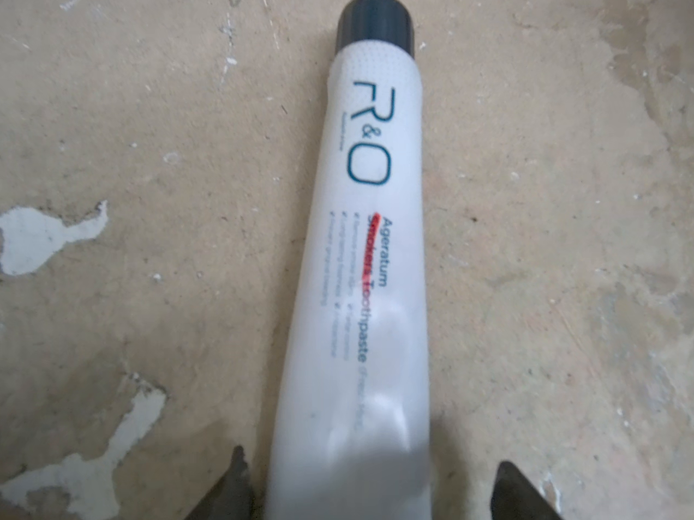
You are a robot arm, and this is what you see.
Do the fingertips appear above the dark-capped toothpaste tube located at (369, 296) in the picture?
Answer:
No
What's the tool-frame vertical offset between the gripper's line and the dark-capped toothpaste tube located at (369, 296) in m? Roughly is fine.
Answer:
Up by 0.04m
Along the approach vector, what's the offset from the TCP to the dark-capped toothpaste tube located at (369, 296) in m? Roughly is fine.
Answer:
0.02m
